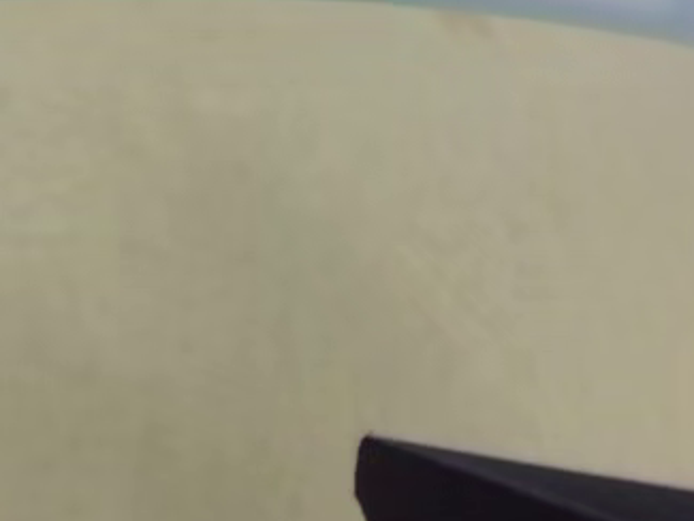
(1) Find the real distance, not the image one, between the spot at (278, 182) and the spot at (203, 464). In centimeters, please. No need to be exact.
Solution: I'd say 14 centimeters.
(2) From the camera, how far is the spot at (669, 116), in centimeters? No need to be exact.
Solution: It's 51 centimeters away.
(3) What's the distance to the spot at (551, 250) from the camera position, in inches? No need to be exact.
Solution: 15 inches from the camera.
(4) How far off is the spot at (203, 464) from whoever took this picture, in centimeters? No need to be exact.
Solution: I'd estimate 26 centimeters.
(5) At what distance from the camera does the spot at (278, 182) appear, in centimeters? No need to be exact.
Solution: Close to 34 centimeters.
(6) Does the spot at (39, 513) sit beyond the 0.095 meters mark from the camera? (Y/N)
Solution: Y
